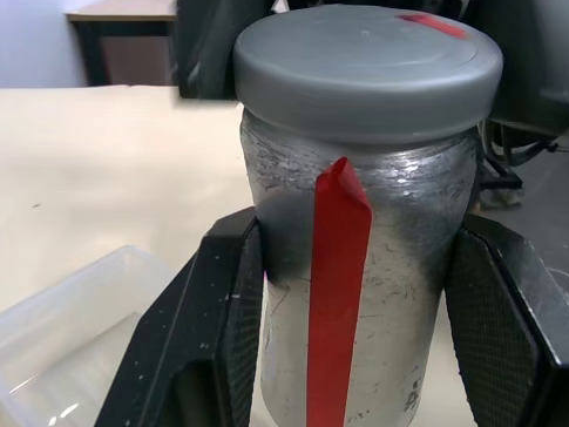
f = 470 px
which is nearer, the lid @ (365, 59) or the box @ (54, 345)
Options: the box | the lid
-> the lid
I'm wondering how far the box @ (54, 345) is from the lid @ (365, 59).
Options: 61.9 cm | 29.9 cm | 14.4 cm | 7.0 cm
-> 29.9 cm
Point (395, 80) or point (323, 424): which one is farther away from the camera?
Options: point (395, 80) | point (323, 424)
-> point (323, 424)
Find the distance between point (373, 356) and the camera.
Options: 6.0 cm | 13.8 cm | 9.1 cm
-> 9.1 cm
